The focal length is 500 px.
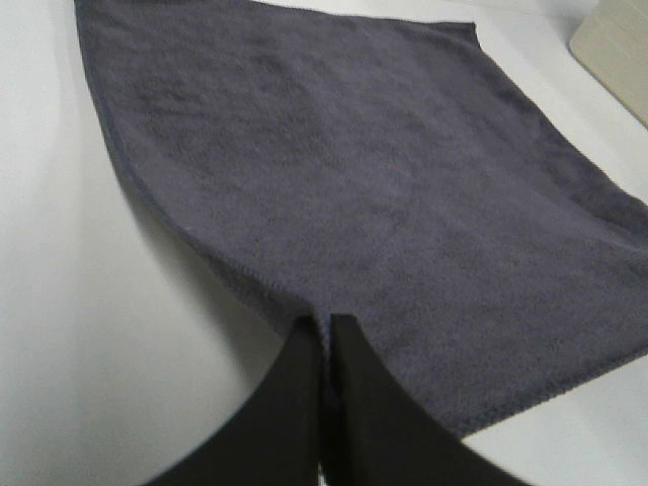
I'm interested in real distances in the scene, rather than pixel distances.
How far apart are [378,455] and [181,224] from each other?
0.177 metres

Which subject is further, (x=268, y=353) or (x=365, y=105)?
(x=365, y=105)

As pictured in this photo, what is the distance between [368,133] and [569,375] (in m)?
0.170

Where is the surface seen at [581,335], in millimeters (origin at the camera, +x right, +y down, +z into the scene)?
(136, 60, 264)

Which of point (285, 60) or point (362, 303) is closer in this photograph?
point (362, 303)

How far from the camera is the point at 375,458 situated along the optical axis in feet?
0.211

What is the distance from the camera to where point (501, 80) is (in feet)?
1.317

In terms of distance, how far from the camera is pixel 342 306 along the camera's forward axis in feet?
0.740

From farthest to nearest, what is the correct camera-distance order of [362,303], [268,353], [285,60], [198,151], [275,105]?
[285,60] > [275,105] > [198,151] > [362,303] > [268,353]

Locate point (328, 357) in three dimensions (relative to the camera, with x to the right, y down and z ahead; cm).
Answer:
(0.1, 2.8, 10.1)

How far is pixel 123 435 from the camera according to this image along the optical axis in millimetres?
172

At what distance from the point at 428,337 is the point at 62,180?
18.0 centimetres

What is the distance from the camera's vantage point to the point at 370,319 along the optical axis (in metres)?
0.226

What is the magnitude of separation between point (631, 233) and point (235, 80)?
275 mm

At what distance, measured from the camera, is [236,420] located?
7.5 centimetres

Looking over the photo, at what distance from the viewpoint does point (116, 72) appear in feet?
0.896

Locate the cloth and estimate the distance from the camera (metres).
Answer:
[344, 172], 0.278 metres

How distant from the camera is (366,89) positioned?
33.9cm
